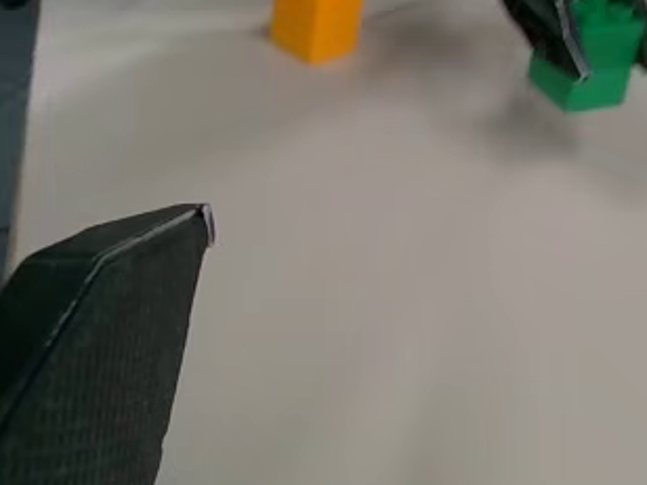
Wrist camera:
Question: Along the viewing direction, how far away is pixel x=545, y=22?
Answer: About 31.2 cm.

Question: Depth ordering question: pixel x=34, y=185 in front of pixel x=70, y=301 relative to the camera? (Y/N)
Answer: N.

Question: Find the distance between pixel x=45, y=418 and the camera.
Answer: About 6.5 cm.

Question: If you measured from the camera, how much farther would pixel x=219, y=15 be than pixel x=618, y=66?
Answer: About 7.8 cm.

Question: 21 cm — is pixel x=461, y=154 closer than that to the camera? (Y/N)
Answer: N.

